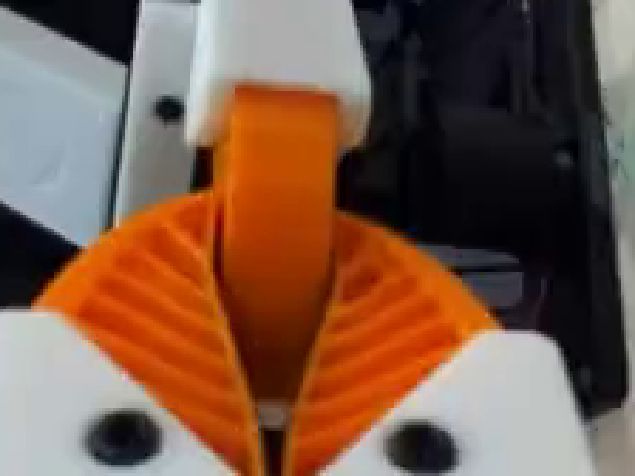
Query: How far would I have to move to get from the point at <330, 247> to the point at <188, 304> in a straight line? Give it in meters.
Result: 0.026
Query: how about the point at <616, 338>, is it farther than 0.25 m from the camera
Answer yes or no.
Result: Yes.
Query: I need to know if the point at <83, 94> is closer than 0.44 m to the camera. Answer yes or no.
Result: Yes.
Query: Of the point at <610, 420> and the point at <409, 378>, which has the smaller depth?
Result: point at <409, 378>
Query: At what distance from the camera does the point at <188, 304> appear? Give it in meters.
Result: 0.173
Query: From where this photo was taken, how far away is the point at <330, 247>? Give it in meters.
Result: 0.178
